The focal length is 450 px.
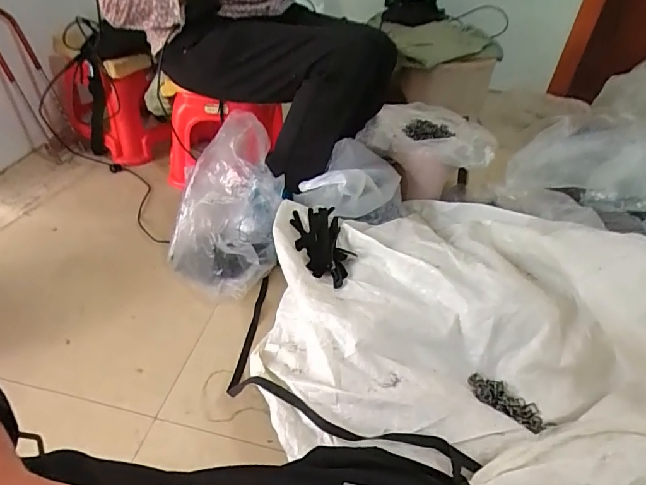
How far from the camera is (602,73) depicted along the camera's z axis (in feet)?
5.526

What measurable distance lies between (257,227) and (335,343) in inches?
14.78

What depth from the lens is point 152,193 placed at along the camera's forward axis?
1220mm

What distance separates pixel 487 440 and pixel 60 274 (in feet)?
2.976

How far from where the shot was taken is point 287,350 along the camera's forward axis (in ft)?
2.346

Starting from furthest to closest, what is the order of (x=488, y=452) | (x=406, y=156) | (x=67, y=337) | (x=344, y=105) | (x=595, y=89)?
(x=595, y=89)
(x=406, y=156)
(x=344, y=105)
(x=67, y=337)
(x=488, y=452)

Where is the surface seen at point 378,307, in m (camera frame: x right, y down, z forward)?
(0.087, 0.102, 0.701)

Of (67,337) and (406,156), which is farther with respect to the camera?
(406,156)

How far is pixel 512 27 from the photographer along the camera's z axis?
1504mm

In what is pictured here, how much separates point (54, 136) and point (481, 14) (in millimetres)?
1410

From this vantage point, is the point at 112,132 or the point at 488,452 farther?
the point at 112,132

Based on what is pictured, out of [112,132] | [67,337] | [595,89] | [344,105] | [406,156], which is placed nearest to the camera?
[67,337]

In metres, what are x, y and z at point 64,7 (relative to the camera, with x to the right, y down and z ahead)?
(-0.693, -0.630, 1.202)

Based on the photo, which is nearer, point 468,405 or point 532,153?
point 468,405

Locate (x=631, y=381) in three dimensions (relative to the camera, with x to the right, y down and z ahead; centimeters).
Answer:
(43.9, 19.7, 63.9)

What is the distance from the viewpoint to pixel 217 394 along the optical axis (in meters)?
0.785

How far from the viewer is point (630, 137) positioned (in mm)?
1206

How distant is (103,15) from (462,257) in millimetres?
883

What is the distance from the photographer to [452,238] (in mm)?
868

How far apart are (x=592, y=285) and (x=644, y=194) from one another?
0.577 metres

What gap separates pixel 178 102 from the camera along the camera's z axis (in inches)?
45.22

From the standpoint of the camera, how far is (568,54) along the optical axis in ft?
5.663

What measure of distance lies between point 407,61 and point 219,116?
656 mm
